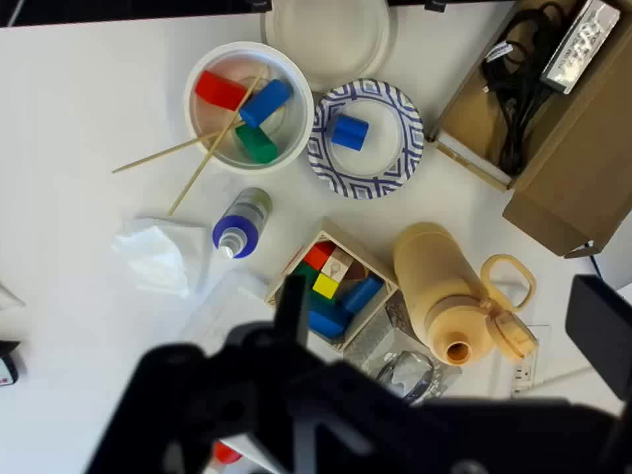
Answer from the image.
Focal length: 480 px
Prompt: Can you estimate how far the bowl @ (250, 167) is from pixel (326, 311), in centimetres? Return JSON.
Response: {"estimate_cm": 22.5}

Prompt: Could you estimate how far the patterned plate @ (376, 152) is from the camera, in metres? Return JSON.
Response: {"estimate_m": 0.640}

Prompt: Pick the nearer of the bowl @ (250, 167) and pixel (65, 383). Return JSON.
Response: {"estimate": "bowl @ (250, 167)"}

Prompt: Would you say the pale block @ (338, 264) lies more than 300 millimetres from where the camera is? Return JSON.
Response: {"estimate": true}

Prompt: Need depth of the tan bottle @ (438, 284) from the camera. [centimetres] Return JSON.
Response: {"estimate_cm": 53.6}

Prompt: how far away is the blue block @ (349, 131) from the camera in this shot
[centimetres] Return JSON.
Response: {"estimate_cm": 59.0}

